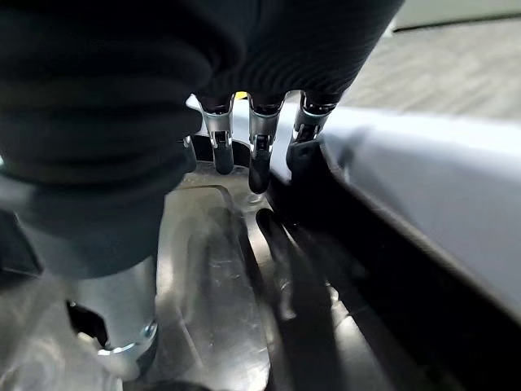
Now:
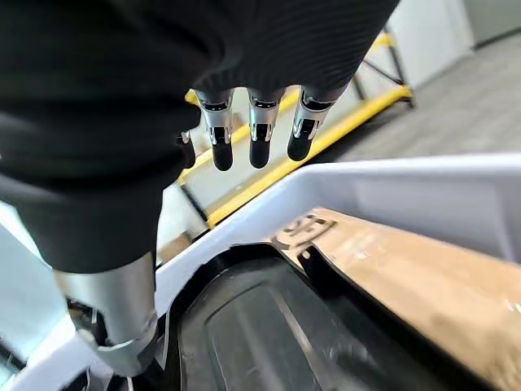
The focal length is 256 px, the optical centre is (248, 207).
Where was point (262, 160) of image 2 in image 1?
moved
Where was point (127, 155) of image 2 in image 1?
on the gripper
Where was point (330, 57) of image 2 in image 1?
on the gripper
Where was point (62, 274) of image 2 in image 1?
on the gripper
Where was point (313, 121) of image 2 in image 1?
on the gripper
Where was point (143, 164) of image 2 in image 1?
on the gripper
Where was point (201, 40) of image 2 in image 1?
on the gripper
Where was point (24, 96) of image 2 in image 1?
on the gripper
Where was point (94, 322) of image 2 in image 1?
on the gripper
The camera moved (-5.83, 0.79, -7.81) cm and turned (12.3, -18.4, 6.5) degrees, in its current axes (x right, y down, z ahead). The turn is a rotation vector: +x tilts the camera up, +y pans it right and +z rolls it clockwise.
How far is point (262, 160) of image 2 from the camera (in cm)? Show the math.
Same point in image 1: it moved, so can't triangulate
Estimated depth ≈ 19.8 cm
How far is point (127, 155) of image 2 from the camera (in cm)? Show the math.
Same point in image 1: it moves with the camera, so can't triangulate
Estimated depth ≈ 5.5 cm
